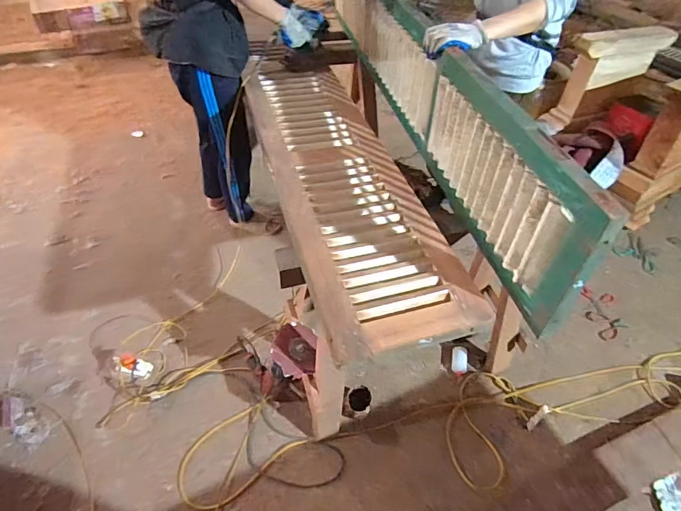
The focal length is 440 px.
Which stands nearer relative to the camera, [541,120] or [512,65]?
[512,65]

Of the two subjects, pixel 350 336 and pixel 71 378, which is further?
pixel 71 378

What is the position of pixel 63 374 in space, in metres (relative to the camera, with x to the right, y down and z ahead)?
(-0.918, 0.394, 1.498)

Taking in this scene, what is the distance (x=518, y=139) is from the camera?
811mm

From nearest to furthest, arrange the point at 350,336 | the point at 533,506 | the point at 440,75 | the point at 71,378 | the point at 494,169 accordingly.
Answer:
the point at 350,336, the point at 494,169, the point at 440,75, the point at 533,506, the point at 71,378

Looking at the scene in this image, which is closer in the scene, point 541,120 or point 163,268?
point 163,268

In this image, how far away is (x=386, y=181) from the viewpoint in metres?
1.131

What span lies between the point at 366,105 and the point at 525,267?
1417 mm

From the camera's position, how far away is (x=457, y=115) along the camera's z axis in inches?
39.39

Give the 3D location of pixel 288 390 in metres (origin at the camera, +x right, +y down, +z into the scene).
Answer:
(-0.173, 0.455, 1.500)

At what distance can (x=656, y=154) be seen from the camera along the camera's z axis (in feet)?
6.338

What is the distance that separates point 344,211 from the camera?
1042 mm

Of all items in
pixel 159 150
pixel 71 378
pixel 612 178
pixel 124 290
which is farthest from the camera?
pixel 159 150

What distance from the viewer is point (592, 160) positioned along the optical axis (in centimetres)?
219.6

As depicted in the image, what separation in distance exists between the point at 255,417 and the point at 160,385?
13.12 inches

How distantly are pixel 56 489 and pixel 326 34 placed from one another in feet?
5.398

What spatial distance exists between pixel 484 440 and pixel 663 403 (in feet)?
2.215

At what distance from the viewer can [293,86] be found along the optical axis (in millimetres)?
1460

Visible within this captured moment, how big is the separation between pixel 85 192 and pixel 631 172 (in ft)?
8.590

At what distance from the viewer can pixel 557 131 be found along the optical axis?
2.341m

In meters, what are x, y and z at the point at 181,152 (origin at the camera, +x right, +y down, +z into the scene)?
(-0.824, -0.544, 2.290)

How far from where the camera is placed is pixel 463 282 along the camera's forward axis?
0.905 meters

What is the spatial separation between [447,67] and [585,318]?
1285 millimetres
